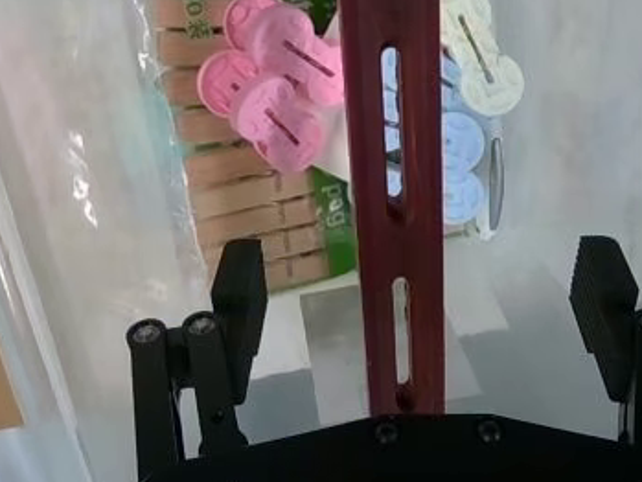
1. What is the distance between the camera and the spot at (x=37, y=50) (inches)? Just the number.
12.4
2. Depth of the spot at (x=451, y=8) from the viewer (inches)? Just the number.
10.7
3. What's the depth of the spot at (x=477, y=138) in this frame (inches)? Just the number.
11.3
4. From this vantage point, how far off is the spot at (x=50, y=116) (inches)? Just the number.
13.1
